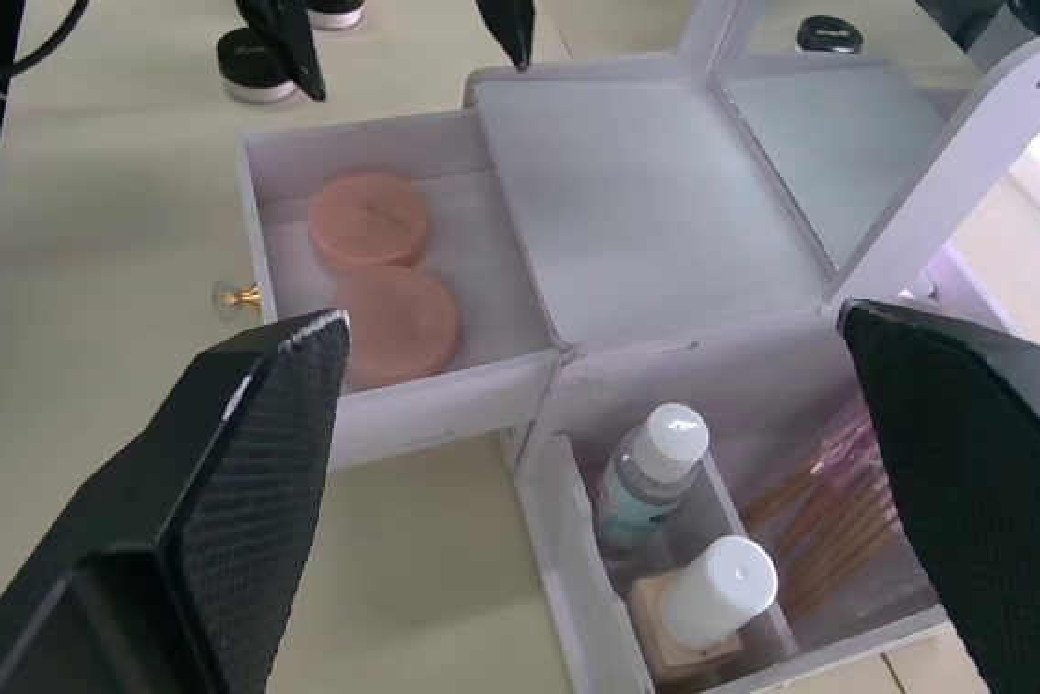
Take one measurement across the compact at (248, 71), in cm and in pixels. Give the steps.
Actual span ~ 5.1 cm
Opposite edges: (223, 38), (272, 103)
Apparent span = sqrt((272 - 223)**2 + (103 - 38)**2) = 81 px
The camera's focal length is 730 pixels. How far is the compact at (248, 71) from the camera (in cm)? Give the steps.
Depth = focal length * actual span / apparent span = 730 * 5.1 / 81 = 46.0 cm
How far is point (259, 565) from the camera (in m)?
0.07
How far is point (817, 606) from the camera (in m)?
0.30
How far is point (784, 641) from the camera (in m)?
0.24
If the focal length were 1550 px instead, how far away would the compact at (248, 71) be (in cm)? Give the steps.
Depth = focal length * actual span / apparent span = 1550 * 5.1 / 81 = 97.6 cm
